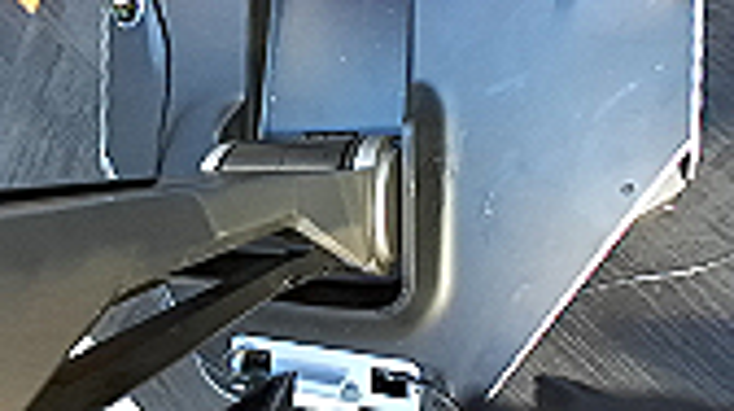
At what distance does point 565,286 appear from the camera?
0.343m

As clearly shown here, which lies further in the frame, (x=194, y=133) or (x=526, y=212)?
(x=194, y=133)

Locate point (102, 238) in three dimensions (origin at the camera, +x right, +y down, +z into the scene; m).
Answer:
(-0.081, 0.009, 0.121)

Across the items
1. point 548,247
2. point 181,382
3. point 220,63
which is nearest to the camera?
point 548,247

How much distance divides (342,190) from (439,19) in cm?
21.8

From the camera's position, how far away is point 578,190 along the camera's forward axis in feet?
1.107

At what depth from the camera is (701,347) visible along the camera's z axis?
1.854 feet

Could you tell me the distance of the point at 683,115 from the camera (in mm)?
311

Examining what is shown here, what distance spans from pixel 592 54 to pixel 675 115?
8.4 centimetres

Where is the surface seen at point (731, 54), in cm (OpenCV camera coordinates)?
(51.0, -21.0, 51.4)

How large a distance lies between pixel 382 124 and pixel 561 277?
0.233 meters

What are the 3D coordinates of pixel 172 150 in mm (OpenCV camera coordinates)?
(-240, -76, 498)

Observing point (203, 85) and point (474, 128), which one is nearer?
point (474, 128)

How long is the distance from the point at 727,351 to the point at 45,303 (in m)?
0.796

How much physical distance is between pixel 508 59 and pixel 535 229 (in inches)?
6.30

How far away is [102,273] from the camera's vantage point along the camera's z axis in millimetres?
122

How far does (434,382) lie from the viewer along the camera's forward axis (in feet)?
1.268

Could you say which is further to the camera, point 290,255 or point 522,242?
point 522,242

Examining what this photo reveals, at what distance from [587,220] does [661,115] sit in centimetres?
10.3

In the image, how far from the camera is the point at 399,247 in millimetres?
366

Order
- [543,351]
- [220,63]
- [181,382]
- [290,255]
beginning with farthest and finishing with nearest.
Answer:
[181,382] → [543,351] → [220,63] → [290,255]

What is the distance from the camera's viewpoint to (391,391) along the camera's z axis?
40.7 centimetres

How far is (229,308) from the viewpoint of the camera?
19.3cm
